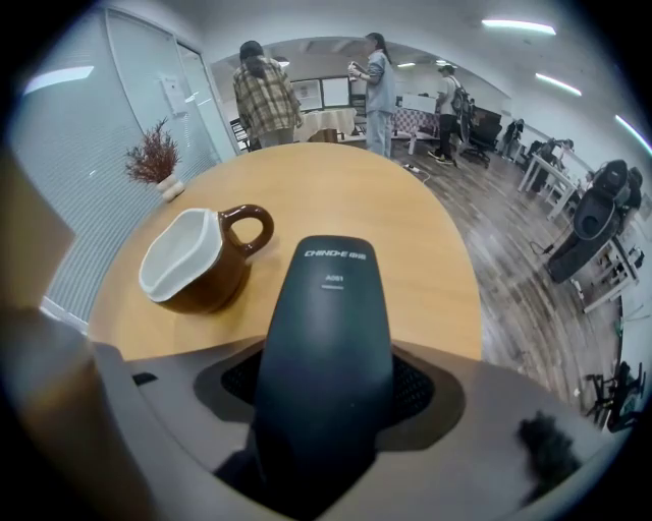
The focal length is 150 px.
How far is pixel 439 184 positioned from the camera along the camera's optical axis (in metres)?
1.53

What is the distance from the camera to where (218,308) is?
0.425ft

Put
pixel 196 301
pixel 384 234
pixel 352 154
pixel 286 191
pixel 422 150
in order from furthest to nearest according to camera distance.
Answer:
1. pixel 422 150
2. pixel 352 154
3. pixel 286 191
4. pixel 384 234
5. pixel 196 301

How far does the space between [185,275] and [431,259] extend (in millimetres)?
209

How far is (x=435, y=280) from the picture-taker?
0.12 m

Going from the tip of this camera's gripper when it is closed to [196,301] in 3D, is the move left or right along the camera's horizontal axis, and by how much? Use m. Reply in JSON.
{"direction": "left", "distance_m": 0.102}

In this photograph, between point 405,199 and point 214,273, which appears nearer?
point 214,273

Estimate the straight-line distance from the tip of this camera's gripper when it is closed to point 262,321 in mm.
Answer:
51

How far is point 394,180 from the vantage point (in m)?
0.23

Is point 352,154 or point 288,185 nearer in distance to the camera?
point 288,185

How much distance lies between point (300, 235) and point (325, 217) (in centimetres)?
4.2

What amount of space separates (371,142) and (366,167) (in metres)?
1.62

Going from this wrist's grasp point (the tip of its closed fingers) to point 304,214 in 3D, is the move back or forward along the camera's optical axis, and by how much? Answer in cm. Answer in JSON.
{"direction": "forward", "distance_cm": 9.4}

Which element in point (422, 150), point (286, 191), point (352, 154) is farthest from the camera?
point (422, 150)

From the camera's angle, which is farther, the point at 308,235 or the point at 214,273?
the point at 308,235

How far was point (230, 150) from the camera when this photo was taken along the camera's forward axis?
1.78 metres

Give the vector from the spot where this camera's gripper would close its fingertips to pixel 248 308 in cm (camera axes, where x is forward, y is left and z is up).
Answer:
(2.2, 6.6, 1.0)

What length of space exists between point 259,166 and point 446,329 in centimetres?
49.9

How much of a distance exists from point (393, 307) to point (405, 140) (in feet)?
13.35

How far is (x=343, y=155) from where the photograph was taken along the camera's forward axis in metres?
0.33

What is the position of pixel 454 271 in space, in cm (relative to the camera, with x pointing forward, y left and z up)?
(12.7, -12.6, -1.0)

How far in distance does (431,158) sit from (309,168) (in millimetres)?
2970

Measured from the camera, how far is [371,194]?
0.21 m

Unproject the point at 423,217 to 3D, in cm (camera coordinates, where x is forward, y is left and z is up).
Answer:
(17.4, -12.2, 5.7)

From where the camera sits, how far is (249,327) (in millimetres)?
118

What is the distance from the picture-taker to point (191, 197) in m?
0.34

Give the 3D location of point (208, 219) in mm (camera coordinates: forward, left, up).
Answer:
(98, 91, 32)
